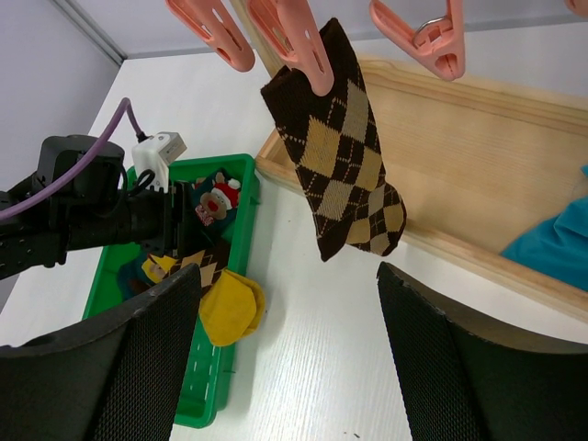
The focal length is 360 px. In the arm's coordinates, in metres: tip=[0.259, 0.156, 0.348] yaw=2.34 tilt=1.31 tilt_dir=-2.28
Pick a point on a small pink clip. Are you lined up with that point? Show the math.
Small pink clip: at (287, 23)
Spot straight below the gripper: (382, 346)
Offset right in the picture ≈ 0.014 m (measured in the arm's xy plane; from this camera angle, the point appears left of the landing spot)
Offset up in the picture ≈ 0.099 m
Picture right, in the arm's axes = (cos(yaw), sin(yaw)) = (cos(2.34), sin(2.34)) = (-0.696, 0.718)
Picture up, in the arm's axes = (-sin(yaw), cos(yaw)) = (-0.718, -0.696)
Move = offset right · picture right + offset up · picture up = 0.014 · (-0.696, 0.718) + 0.099 · (-0.718, -0.696) = (-0.081, -0.059) m
Goal = tip + move = (0.259, 0.156) + (-0.081, -0.059) = (0.178, 0.097) m
Length of the move = √((-0.081)² + (-0.059)²) = 0.100 m
Lined up (within 0.02 m)? 0.100 ≥ 0.02, so no
